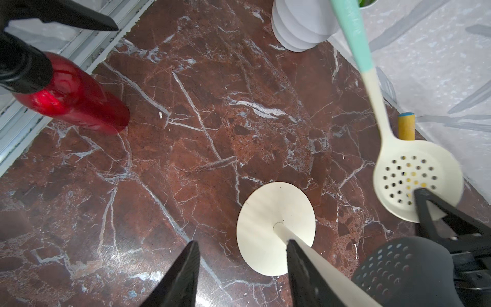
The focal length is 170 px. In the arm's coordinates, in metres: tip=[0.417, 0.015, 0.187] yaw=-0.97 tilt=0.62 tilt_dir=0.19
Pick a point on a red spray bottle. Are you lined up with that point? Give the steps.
Red spray bottle: pixel (43, 79)
Spot straight below the gripper: (212, 199)
Offset right in the image ≈ -0.130 m
Offset up in the image ≈ 0.100 m
Image right, in the arm's axes = (cos(yaw), sin(yaw)) = (cos(-0.97), sin(-0.97)) = (0.565, -0.825)
Image up, in the arm's axes = (-sin(yaw), cos(yaw)) = (0.825, 0.565)
Move = offset right × image right + offset up × image up = -0.130 × (0.565, -0.825) + 0.100 × (0.825, 0.565) = (0.009, 0.164) m
New position = tip + move = (0.417, 0.015) + (0.009, 0.164) = (0.426, 0.179) m
Length of the move = √(0.009² + 0.164²) = 0.164 m
Lined up (within 0.02 m)? 0.164 ≥ 0.02, so no
